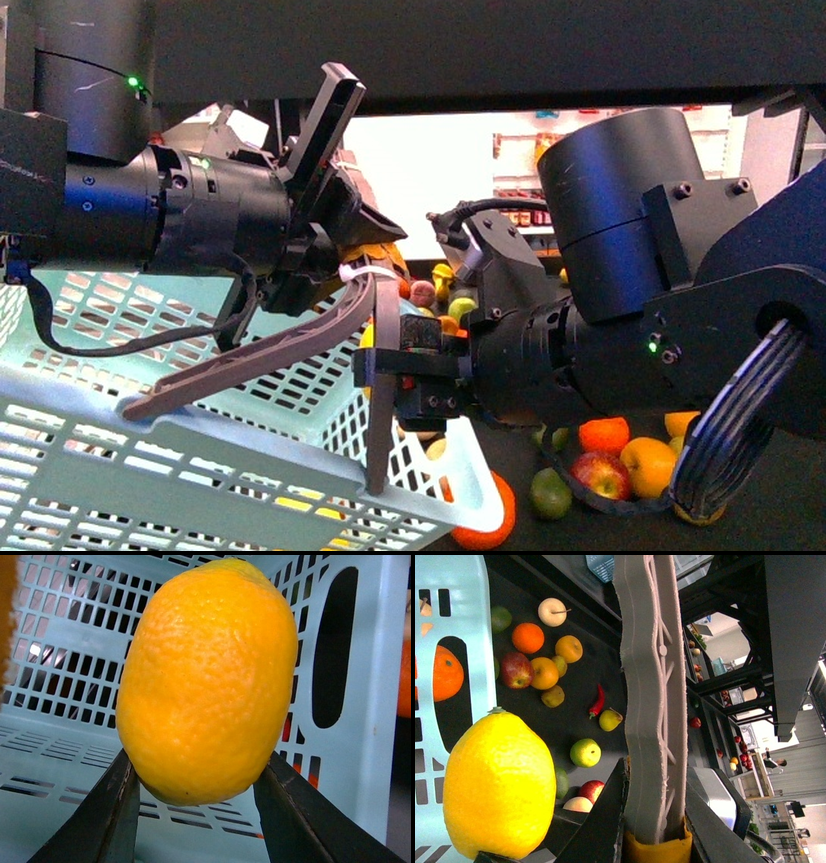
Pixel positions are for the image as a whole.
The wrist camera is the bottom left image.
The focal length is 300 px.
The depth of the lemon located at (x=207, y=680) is 7.1 cm.
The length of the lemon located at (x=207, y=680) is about 7.4 cm.
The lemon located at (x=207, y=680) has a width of 4.6 cm.
